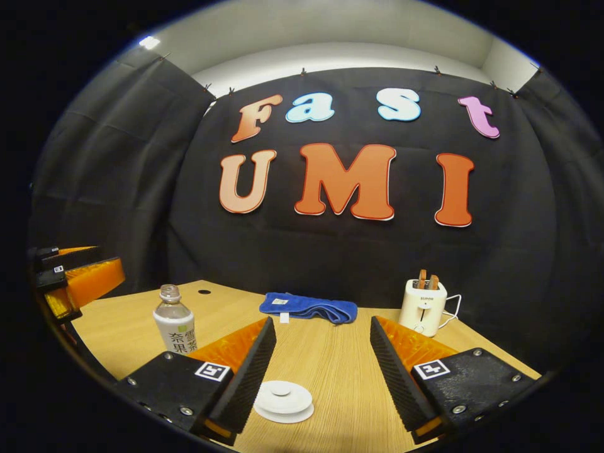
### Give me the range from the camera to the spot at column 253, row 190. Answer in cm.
The depth is 76.8 cm.

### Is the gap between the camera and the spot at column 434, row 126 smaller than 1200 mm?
Yep.

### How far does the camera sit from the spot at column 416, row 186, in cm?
About 56.2 cm from the camera.

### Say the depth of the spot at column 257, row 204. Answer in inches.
It's about 29.8 in away.

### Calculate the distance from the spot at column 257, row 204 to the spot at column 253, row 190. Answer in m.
Looks like 0.069 m.

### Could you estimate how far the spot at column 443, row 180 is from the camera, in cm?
52.1 cm.

